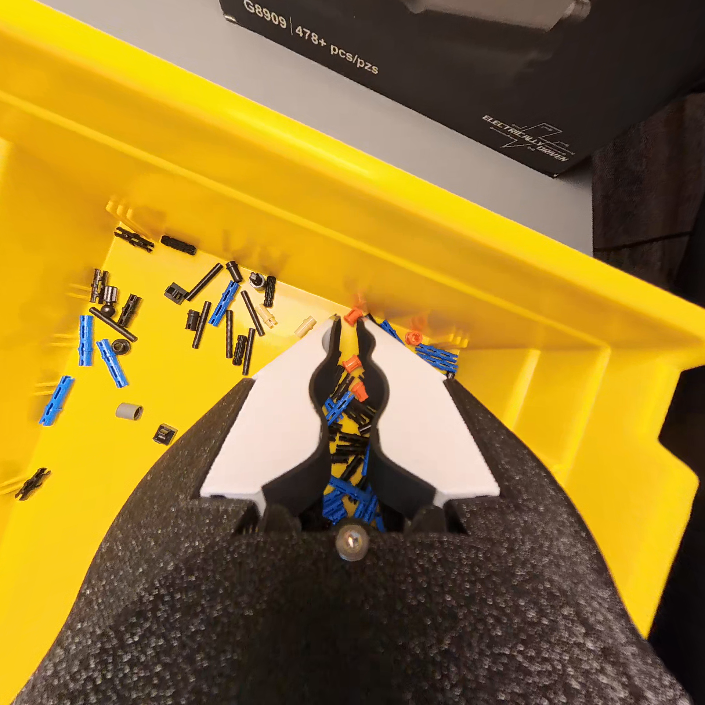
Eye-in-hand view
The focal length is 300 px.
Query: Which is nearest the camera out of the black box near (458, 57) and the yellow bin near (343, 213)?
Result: The yellow bin, by the look of it.
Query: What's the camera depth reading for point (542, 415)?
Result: Looks like 0.105 m.
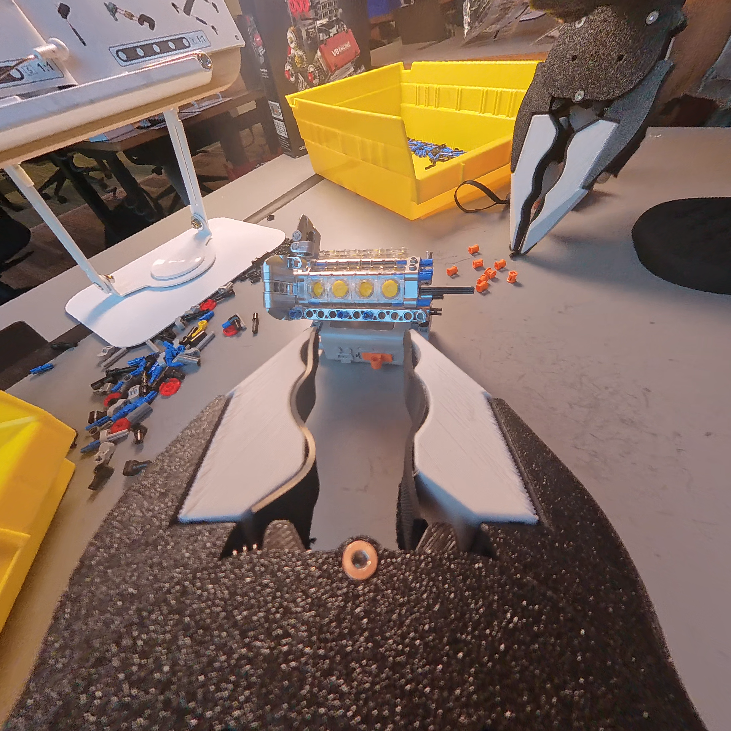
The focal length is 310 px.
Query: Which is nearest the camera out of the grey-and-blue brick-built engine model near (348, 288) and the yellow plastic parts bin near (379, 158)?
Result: The grey-and-blue brick-built engine model, by the look of it.
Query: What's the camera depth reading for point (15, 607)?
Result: Looks like 0.162 m.
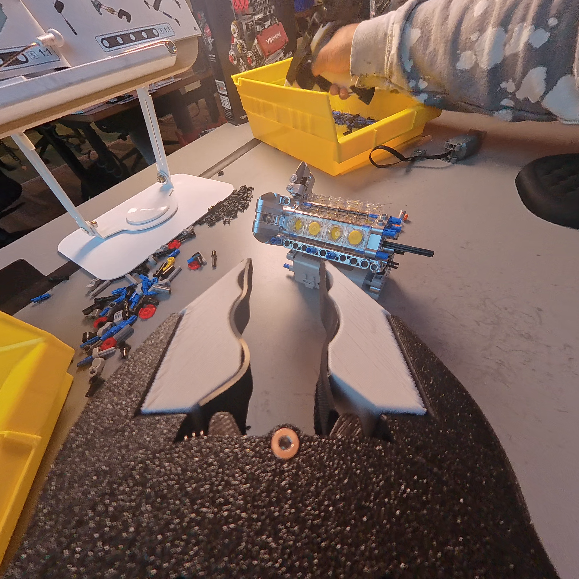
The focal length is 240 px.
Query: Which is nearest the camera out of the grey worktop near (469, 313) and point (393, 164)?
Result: The grey worktop near (469, 313), by the look of it.
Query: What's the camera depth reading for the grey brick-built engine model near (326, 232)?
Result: Looks like 0.181 m.
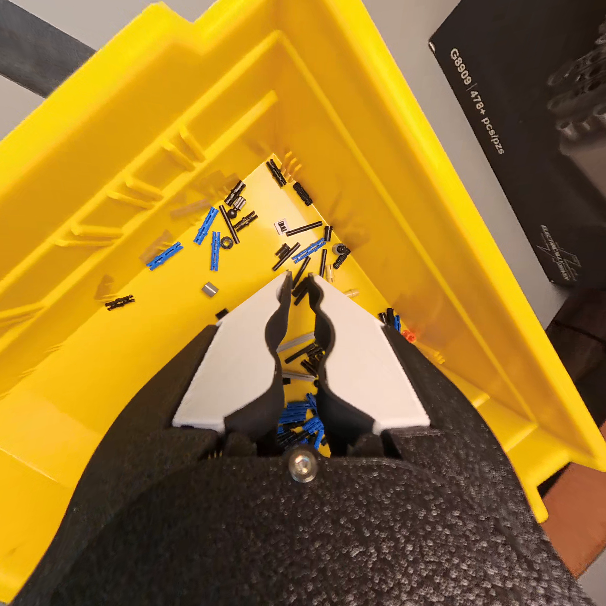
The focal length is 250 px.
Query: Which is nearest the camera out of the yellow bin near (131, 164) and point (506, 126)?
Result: The yellow bin near (131, 164), by the look of it.
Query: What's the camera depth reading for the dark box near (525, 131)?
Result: Looks like 0.139 m.
